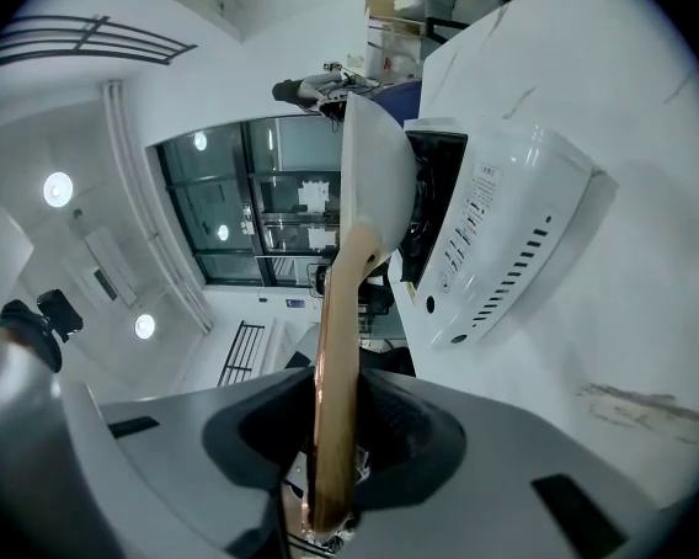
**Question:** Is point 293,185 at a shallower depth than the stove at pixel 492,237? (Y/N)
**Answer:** N

